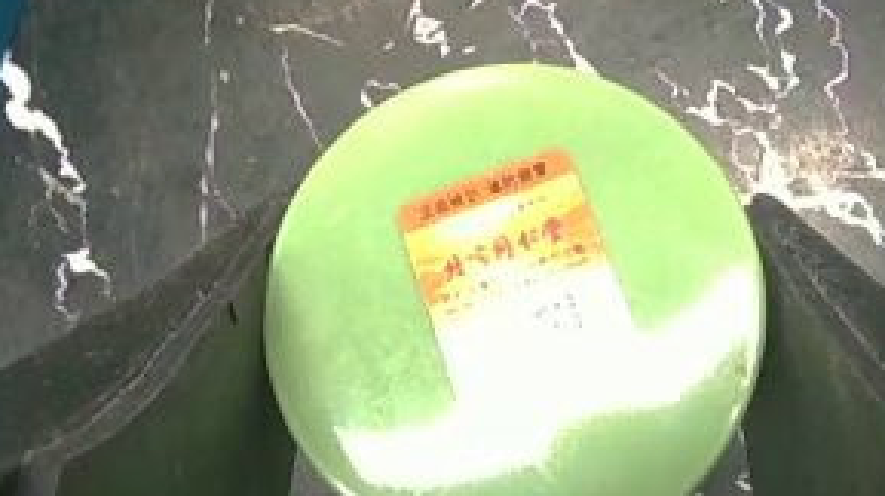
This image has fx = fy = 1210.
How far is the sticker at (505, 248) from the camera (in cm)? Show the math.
Physical size ~ 1.9 cm
Opposite edges: (479, 175), (545, 359)
Size in pixels = sqrt((545 - 479)**2 + (359 - 175)**2) = 195 px
Depth = focal length * physical size / size in pixels = 1210 * 1.9 / 195 = 11.8 cm
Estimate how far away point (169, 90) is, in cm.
26.2
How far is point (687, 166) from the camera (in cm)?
11.9
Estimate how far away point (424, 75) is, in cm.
25.6
